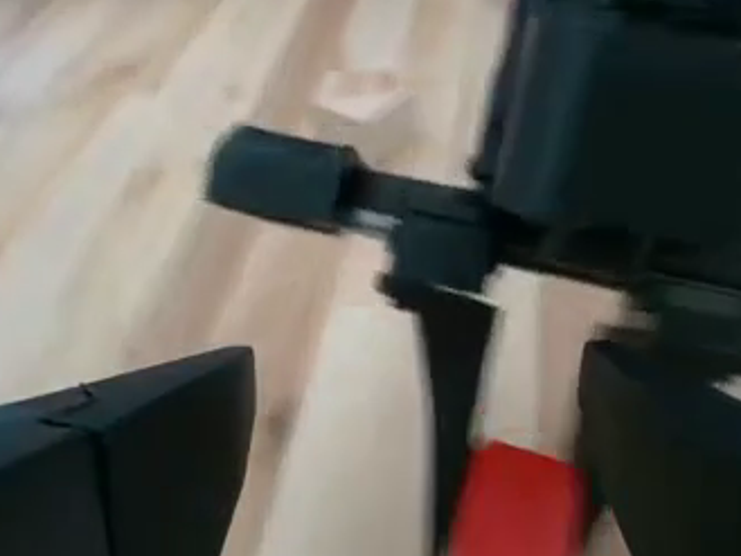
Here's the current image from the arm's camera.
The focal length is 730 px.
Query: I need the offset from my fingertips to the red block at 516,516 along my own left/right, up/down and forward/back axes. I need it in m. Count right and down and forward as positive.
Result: [+0.029, +0.061, +0.043]
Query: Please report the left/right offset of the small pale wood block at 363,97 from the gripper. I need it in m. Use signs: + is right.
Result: -0.003
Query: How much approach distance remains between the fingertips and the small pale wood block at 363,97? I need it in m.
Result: 0.300
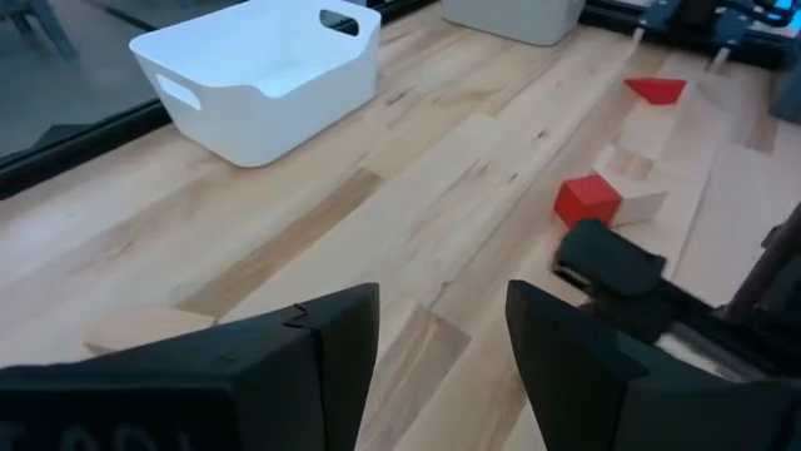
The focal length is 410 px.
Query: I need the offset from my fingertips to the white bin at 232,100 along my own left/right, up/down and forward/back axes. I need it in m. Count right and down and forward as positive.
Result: [-0.142, -0.043, +0.225]
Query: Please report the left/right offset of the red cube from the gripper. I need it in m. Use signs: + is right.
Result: +0.123
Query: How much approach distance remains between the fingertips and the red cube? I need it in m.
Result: 0.188
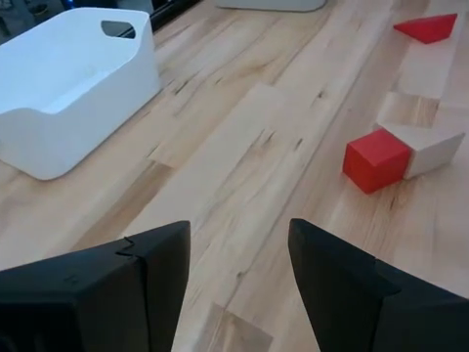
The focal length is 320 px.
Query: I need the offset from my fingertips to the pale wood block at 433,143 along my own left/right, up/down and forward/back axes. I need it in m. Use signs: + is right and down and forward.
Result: [+0.144, -0.005, +0.116]
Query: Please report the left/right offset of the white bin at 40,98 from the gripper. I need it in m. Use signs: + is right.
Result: -0.219
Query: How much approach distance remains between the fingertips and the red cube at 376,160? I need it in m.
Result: 0.110
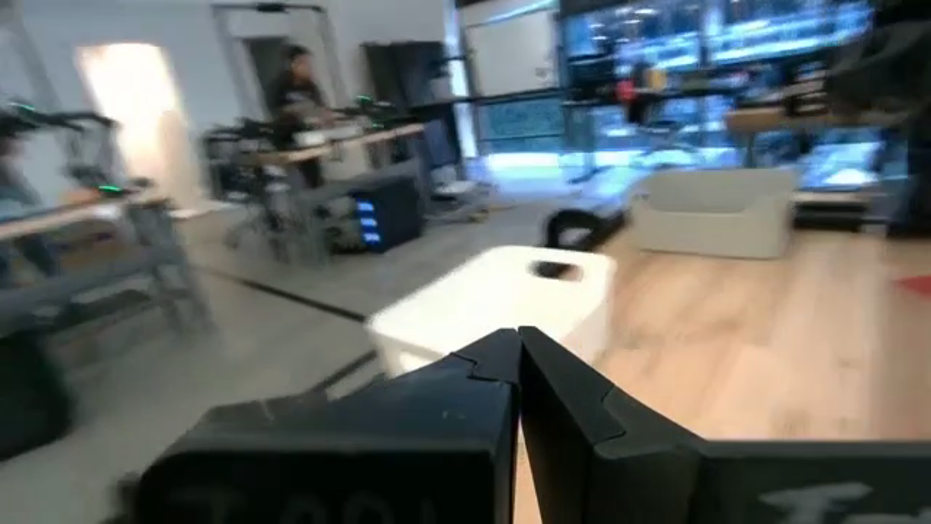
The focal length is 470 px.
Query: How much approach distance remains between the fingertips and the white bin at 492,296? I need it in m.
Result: 0.370
